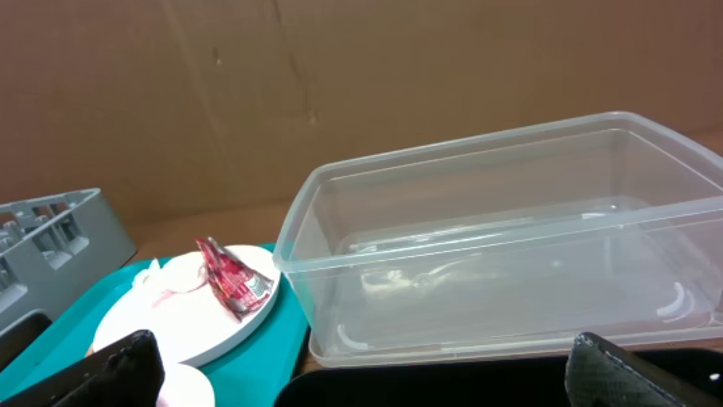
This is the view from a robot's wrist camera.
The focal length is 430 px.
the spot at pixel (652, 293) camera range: 29.7 centimetres
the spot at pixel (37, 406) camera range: 6.2 centimetres
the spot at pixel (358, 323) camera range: 34.0 centimetres
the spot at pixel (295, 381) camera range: 28.0 centimetres
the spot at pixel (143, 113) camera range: 62.4 centimetres
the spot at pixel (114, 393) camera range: 7.9 centimetres
